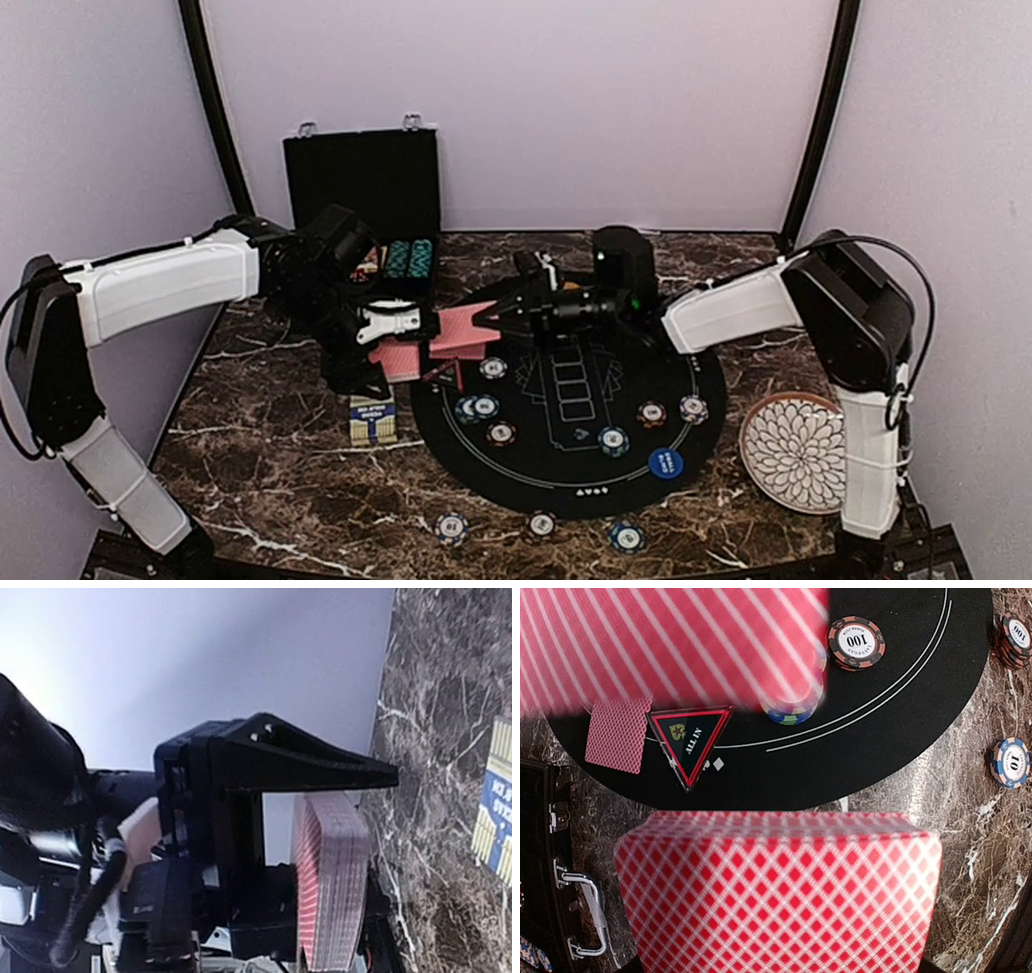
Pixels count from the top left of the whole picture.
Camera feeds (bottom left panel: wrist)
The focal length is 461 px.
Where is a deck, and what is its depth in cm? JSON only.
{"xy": [328, 880], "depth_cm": 15.7}
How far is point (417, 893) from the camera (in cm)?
42.3
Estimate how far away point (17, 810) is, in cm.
18.1
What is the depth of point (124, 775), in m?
0.23
